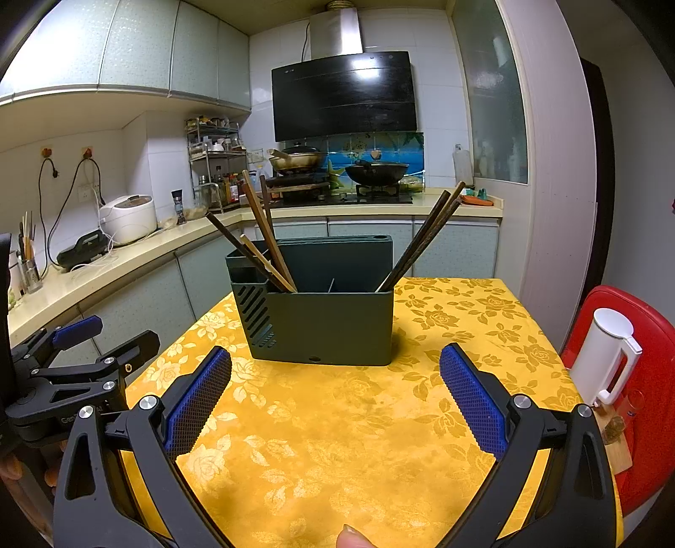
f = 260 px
**Question:** Estimate depth: point <167, 208>.
**Answer:** 1.131 m.

**Question:** What's the z-distance of point <273, 216> from the camera?
**Answer:** 1.153 m.

**Question:** Say the depth of point <427, 483>.
**Answer:** 0.174 m.

**Question:** Can you see whether point <471, 207> or point <345, 463> is farther from the camera?
**Answer:** Point <471, 207>.

**Question:** Check which of point <233, 428> and point <504, 286> is farther from the camera.
**Answer:** Point <504, 286>.

**Question:** Could you work out the distance between point <273, 216> and point <504, 286>?
**Answer:** 0.980 m.

